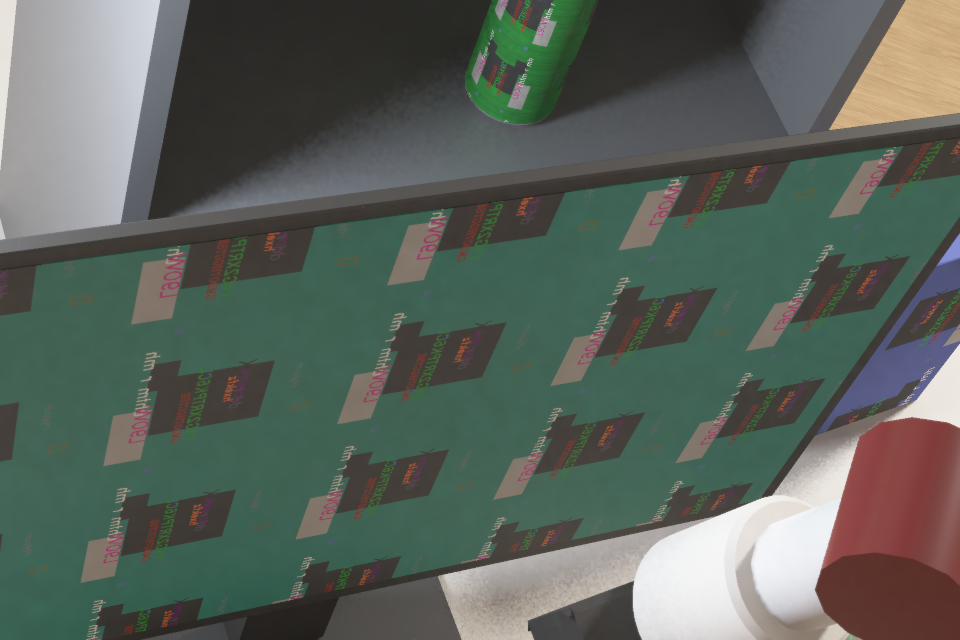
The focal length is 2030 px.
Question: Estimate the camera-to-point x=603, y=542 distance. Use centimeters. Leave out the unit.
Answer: 129.6

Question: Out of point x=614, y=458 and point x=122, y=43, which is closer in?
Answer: point x=122, y=43

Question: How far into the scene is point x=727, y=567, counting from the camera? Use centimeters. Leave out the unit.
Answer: 79.5

